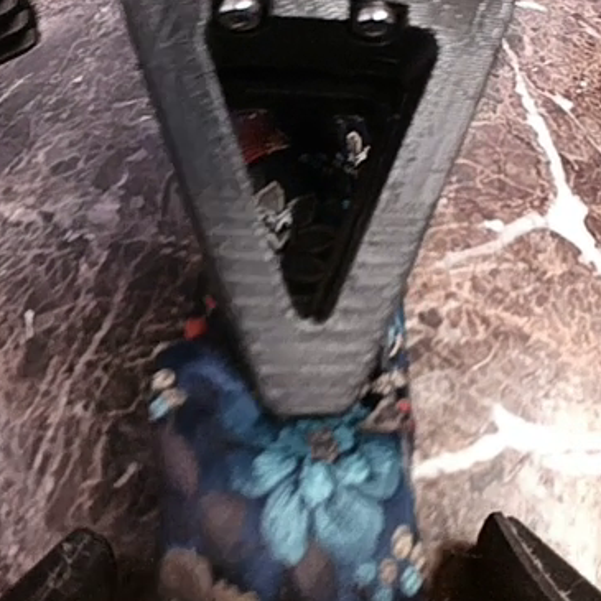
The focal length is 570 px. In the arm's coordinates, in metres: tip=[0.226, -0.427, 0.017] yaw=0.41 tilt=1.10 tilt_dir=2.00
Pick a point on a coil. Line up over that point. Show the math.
Coil: pixel (290, 493)
Going straight down, the gripper lands at: (297, 556)
Offset right in the image ~ 0.001 m
Offset up in the image ~ 0.004 m
Image right, in the arm's axes = (cos(yaw), sin(yaw)) = (cos(0.41), sin(0.41)) = (0.917, 0.399)
Image up, in the arm's axes = (-sin(yaw), cos(yaw)) = (-0.399, 0.917)
Move = offset right * image right + offset up * image up = 0.001 * (0.917, 0.399) + 0.004 * (-0.399, 0.917) = (-0.001, 0.004) m
New position = tip + move = (0.226, -0.427) + (-0.001, 0.004) = (0.225, -0.423) m
Length of the move = sqrt((-0.001)**2 + 0.004**2) = 0.004 m
Lined up before the move (within 0.02 m)? 0.004 < 0.02, so yes
